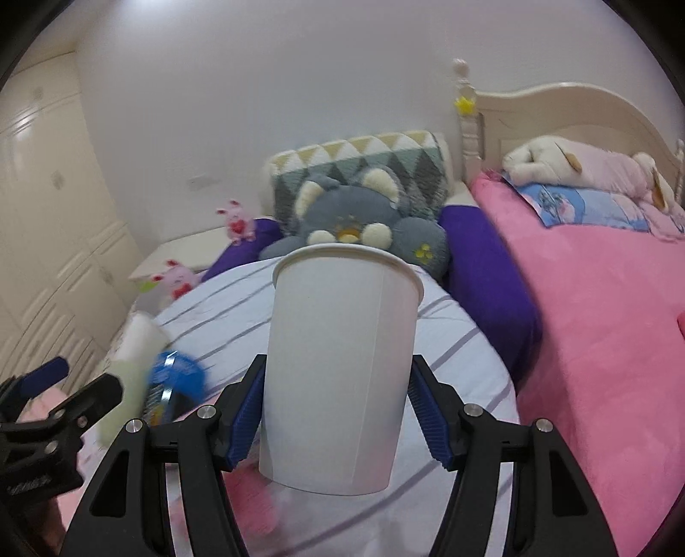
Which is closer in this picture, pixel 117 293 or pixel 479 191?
pixel 479 191

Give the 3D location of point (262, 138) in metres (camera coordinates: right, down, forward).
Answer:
(-0.331, -0.681, 0.985)

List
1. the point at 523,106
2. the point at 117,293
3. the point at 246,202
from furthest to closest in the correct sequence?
1. the point at 117,293
2. the point at 246,202
3. the point at 523,106

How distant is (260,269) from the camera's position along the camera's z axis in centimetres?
42.7

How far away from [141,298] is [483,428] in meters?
1.421

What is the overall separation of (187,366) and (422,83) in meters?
1.089

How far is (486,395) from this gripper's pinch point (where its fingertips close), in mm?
150

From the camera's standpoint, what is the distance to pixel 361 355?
8.5 centimetres

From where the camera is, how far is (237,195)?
120.6cm

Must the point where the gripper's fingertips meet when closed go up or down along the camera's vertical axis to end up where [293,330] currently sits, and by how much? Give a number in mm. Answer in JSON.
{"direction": "up", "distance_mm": 24}

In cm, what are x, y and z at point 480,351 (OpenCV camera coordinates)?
(14.0, 5.6, 22.7)

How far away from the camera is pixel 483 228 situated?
0.629 meters

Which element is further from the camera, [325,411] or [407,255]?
[407,255]

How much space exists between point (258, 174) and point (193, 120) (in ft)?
1.524

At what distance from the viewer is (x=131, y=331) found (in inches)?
10.84

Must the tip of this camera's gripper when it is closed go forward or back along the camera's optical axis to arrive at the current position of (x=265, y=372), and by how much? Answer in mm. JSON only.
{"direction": "back", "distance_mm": 30}

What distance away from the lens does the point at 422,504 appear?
0.138m

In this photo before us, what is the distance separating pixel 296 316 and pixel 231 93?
123.7 centimetres

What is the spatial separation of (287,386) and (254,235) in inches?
34.14

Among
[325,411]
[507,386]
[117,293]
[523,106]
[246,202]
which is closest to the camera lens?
[325,411]

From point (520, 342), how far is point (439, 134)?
79.8 cm

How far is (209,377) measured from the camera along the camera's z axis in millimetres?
272

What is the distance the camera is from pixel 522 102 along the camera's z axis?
0.619 meters

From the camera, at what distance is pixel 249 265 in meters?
0.449

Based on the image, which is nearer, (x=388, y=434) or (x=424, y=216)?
(x=388, y=434)

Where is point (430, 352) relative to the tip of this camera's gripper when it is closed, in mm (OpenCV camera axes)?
(89, 20, 111)

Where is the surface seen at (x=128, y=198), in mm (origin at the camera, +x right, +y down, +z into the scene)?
(-1440, -655, 1306)
